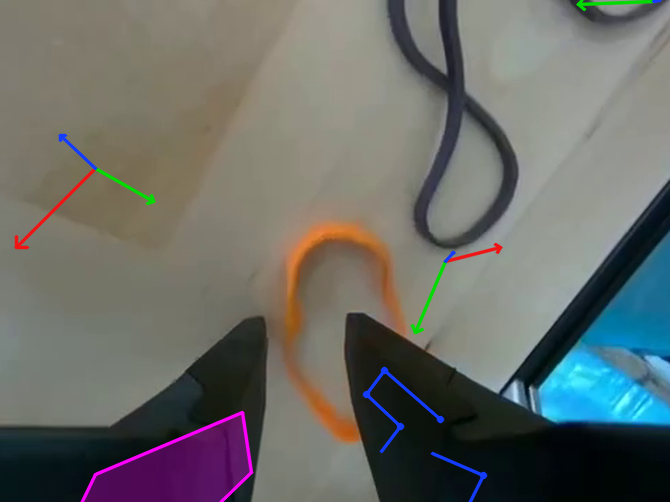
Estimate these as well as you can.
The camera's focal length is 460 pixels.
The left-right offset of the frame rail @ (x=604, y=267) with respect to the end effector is 10.5 centimeters to the right.
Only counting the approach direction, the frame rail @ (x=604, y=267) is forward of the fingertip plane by 4.8 centimeters.
